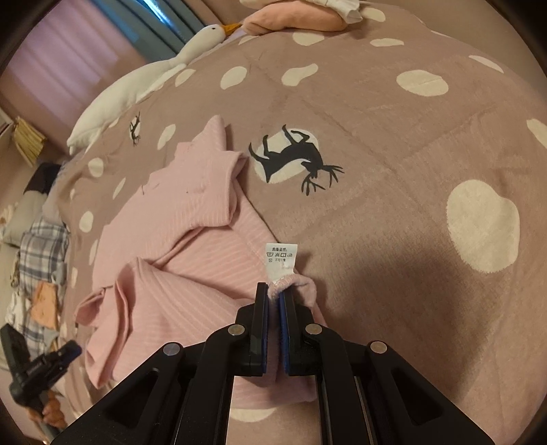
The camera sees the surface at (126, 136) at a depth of 472 mm.
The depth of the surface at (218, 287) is 163 mm.
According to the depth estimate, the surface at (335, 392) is 49 mm from the camera.
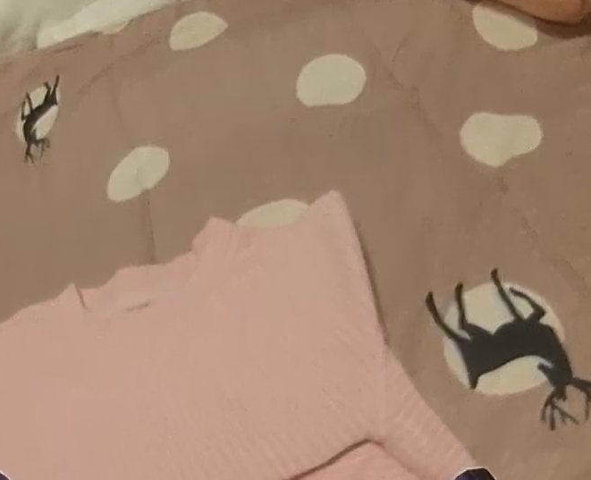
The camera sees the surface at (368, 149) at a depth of 435 mm.
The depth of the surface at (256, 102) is 519 mm.
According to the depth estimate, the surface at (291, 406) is 268 mm from the camera.
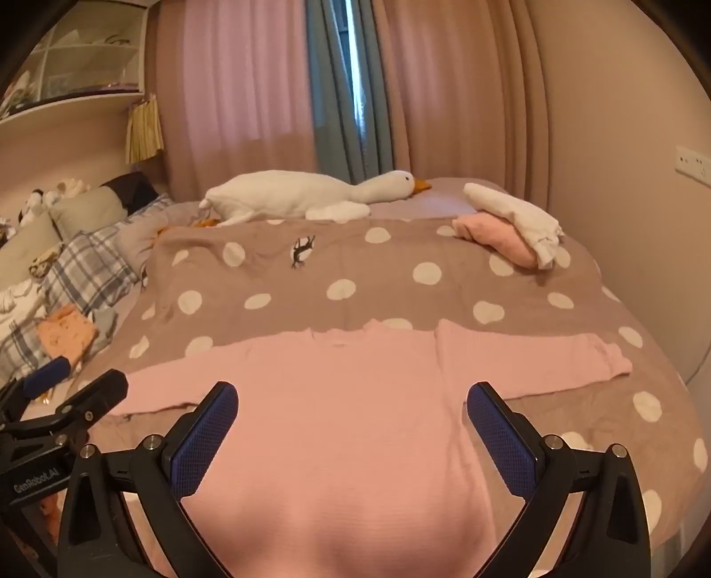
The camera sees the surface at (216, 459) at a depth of 290 mm.
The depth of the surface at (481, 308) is 507 mm.
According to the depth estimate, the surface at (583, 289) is 506 mm from the camera.
